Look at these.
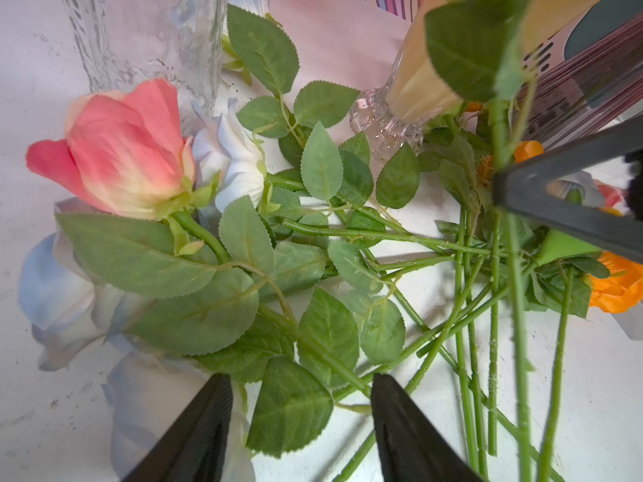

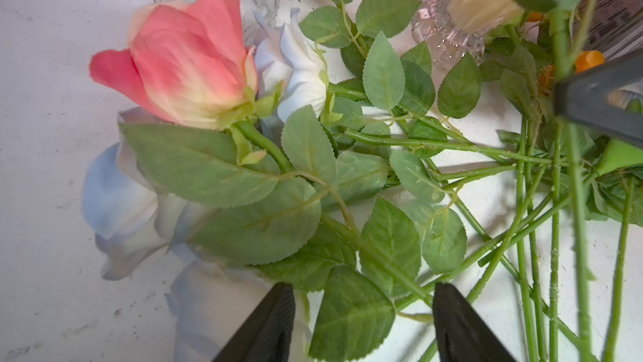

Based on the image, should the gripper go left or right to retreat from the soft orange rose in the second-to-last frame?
right
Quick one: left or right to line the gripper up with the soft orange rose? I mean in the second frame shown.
left
